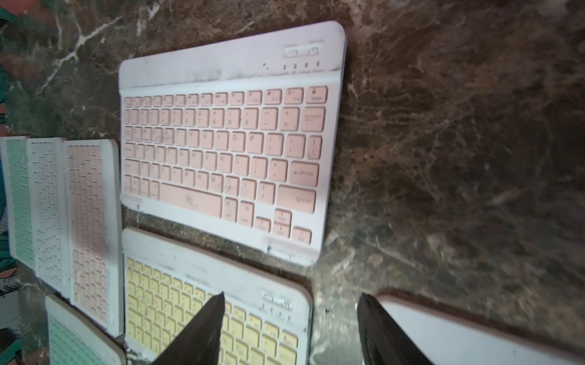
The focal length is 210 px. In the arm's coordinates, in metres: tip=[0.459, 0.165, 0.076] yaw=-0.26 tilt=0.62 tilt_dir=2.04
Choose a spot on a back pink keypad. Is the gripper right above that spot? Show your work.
Back pink keypad: pixel (228, 148)
Going straight down, the gripper lands at: (327, 260)
Error right in the image ≈ -0.082 m
Error up in the image ≈ 0.080 m
Image right, in the arm's axes = (cos(yaw), sin(yaw)) = (cos(-0.26), sin(-0.26)) = (0.966, -0.257)
Image up, in the arm's axes = (-sin(yaw), cos(yaw)) = (0.257, 0.966)
Move = error right · image right + error up · image up = -0.082 · (0.966, -0.257) + 0.080 · (0.257, 0.966) = (-0.059, 0.098) m
New position = tip + move = (0.459, 0.165) + (-0.059, 0.098) = (0.400, 0.263) m
Length of the move = √((-0.059)² + 0.098²) = 0.114 m
Lined up (within 0.02 m)? 0.114 ≥ 0.02, so no
